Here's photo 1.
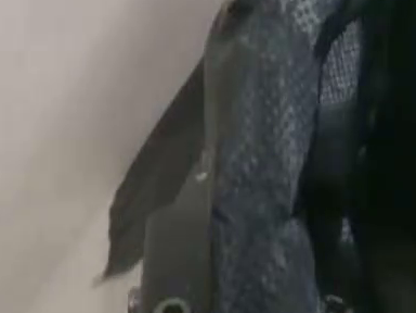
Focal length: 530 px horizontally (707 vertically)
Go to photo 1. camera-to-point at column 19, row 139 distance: 37 centimetres
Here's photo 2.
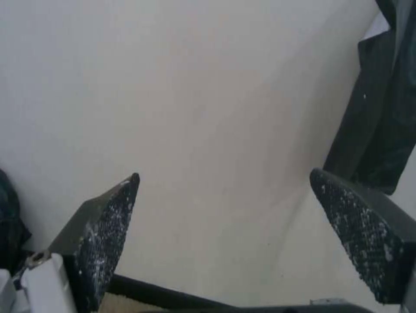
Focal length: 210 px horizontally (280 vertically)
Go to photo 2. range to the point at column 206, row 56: 42 centimetres
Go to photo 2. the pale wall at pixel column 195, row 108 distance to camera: 46 centimetres
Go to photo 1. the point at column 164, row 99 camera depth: 38 centimetres
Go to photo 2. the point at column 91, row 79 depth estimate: 44 centimetres
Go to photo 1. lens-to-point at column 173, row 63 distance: 37 centimetres
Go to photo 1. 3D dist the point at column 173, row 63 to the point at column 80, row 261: 15 centimetres
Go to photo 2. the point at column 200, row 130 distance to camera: 47 centimetres
